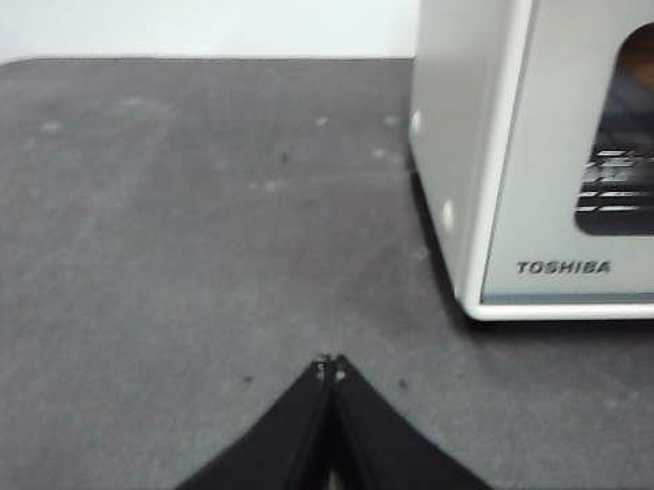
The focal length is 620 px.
[INFO] the table @ (128, 266) z-depth: 14.2 inches.
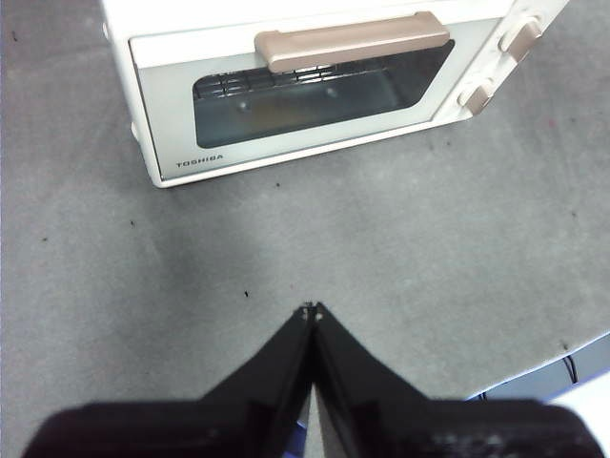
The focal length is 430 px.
[INFO] the surface at (504, 226) z-depth: 18.7 inches.
